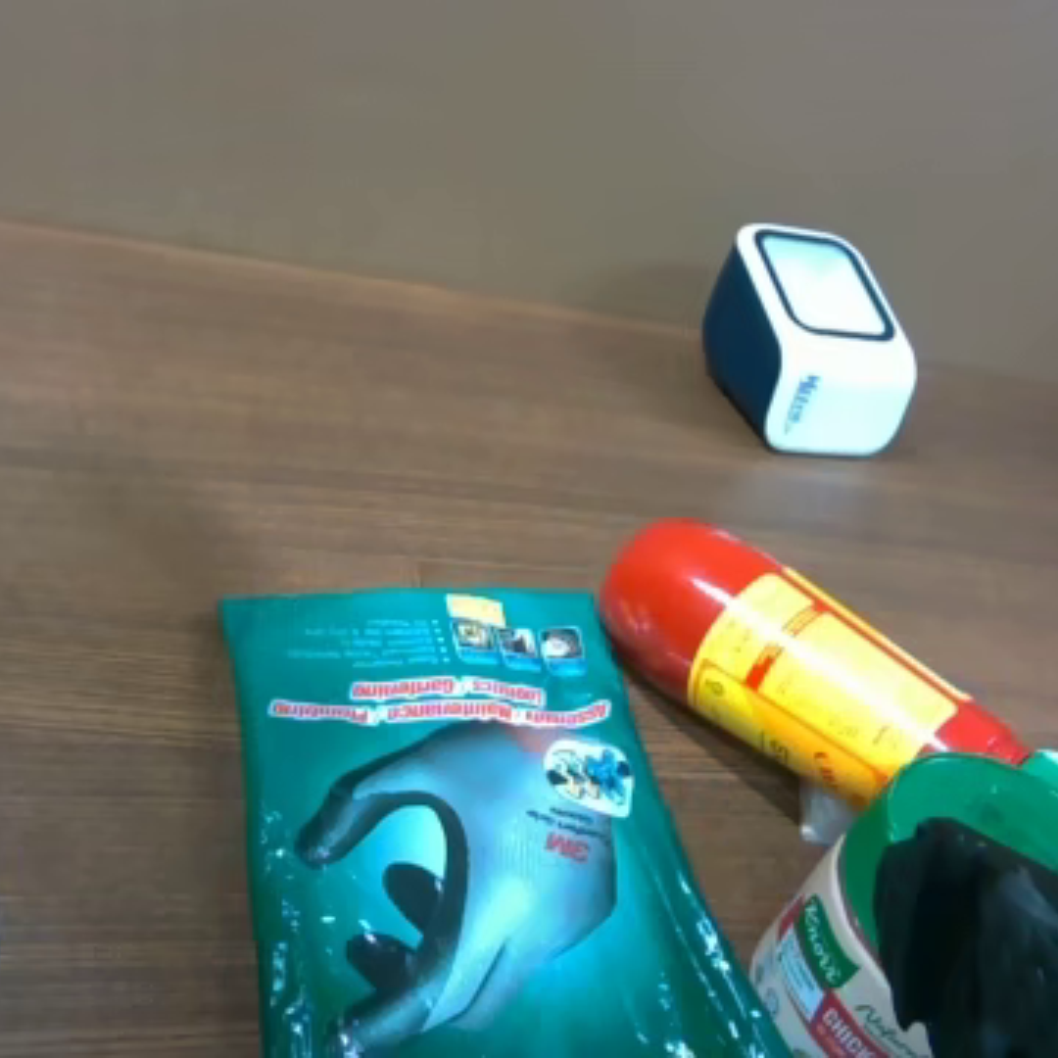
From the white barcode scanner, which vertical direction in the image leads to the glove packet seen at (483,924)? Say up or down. Down.
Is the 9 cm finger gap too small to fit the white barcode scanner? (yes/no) Yes.
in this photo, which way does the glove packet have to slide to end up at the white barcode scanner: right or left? Right.
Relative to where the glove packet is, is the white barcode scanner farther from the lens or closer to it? Farther.
